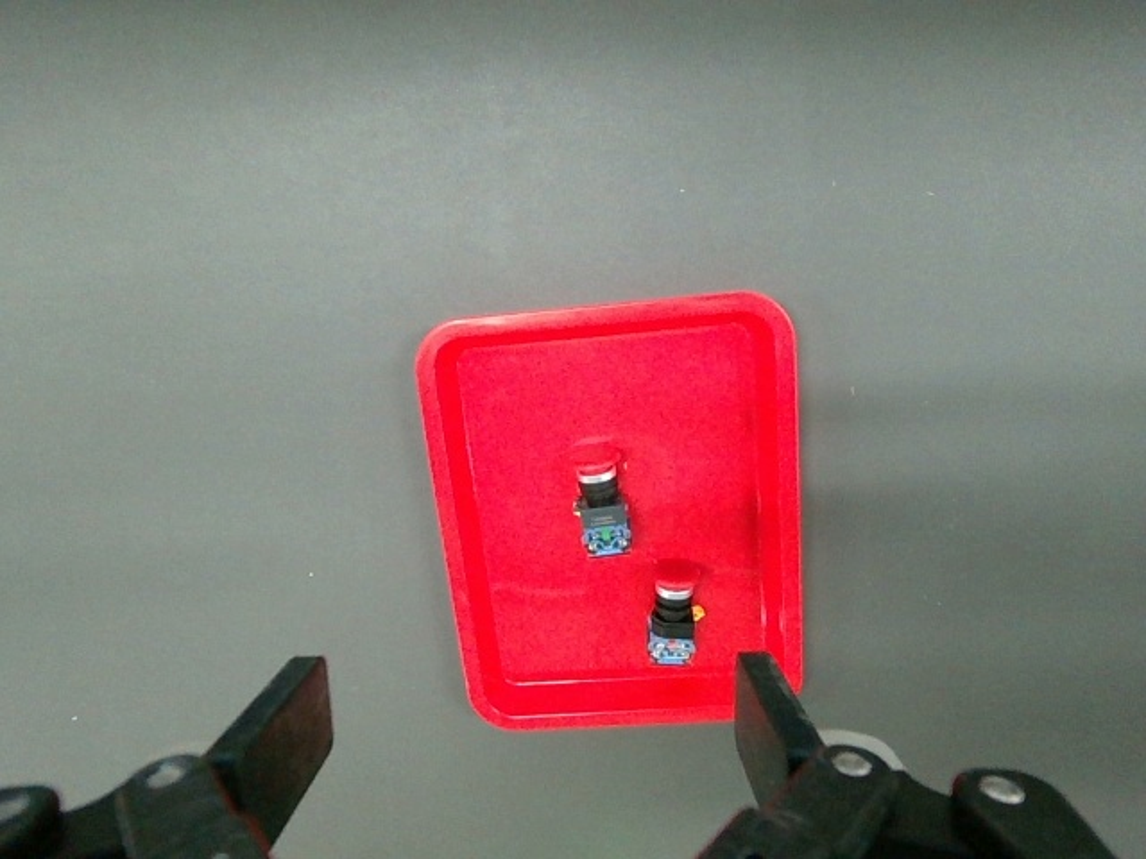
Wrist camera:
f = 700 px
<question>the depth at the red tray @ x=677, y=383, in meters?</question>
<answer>0.51 meters</answer>
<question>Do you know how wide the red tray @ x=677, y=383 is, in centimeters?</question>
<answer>27 centimeters</answer>
